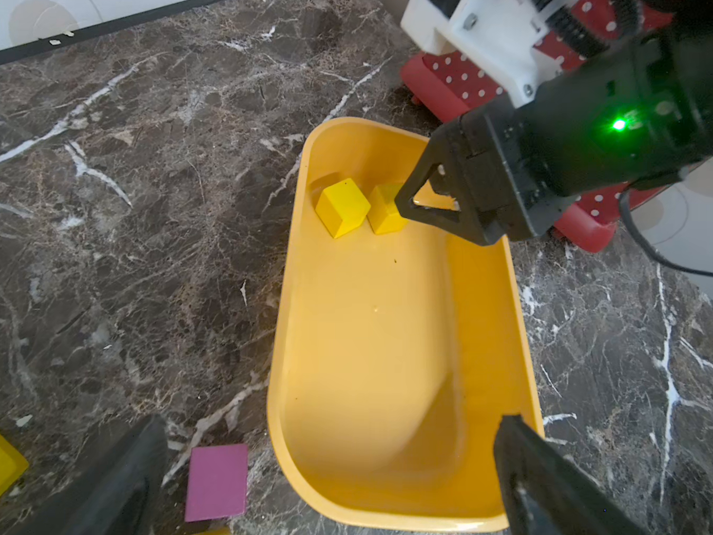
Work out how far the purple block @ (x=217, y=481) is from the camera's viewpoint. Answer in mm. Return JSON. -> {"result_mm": 183}
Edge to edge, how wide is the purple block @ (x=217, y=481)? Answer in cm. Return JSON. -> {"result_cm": 3.0}
